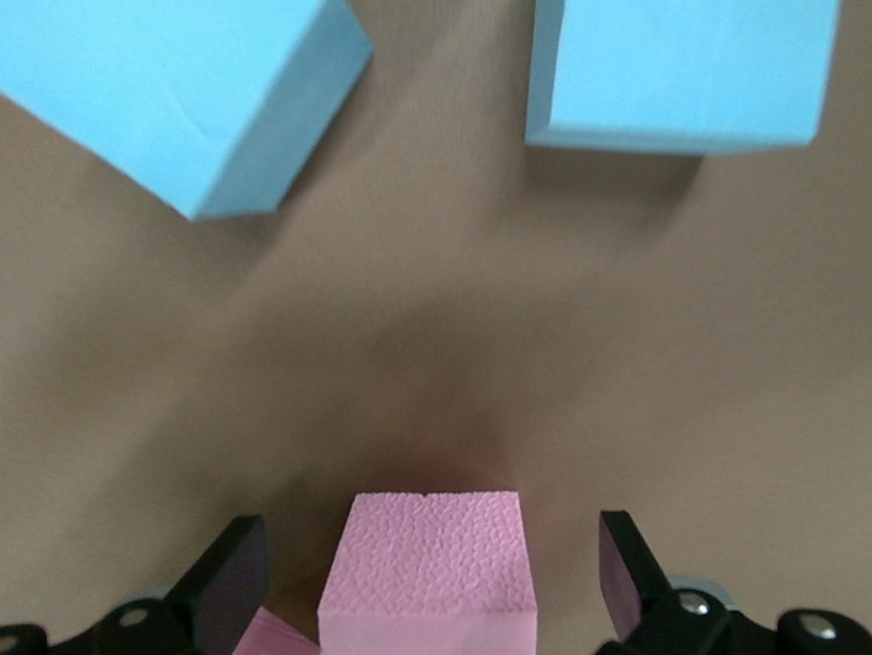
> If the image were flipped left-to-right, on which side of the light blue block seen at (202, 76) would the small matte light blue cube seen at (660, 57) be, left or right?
left
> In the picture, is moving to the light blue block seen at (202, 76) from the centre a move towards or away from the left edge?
towards
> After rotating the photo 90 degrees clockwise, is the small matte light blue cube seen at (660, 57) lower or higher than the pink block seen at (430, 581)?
lower
